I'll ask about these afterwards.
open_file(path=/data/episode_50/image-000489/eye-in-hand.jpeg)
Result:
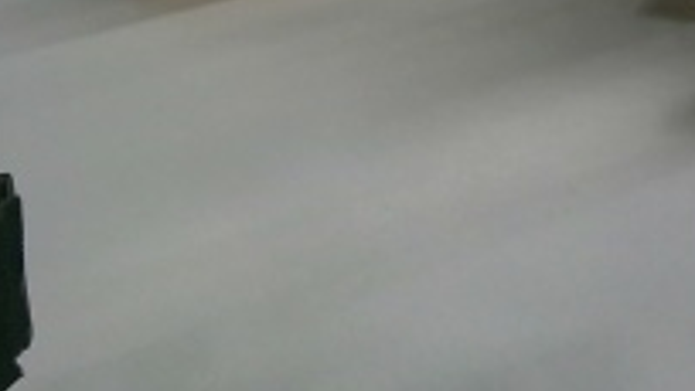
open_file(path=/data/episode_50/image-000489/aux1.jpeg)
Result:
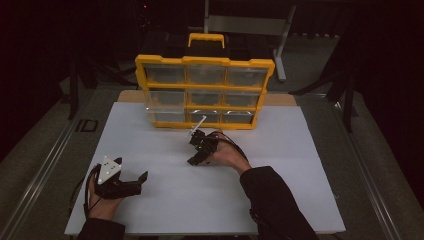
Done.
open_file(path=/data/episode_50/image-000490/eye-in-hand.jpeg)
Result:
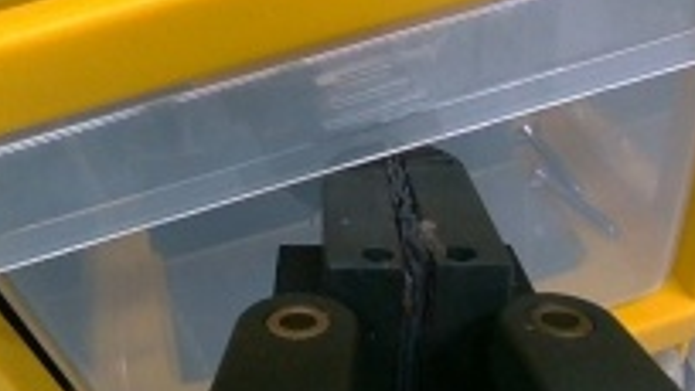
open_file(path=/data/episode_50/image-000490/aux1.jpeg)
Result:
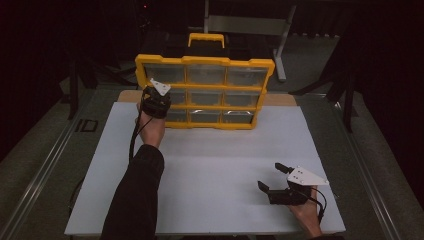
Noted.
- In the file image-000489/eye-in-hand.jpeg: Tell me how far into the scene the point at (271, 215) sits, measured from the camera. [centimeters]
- ~20.9 centimetres
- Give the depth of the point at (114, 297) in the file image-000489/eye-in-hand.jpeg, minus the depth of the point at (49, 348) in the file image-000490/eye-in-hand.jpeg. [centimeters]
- 7.7 centimetres
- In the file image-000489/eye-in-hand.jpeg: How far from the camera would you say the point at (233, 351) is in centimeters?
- ~18.0 centimetres
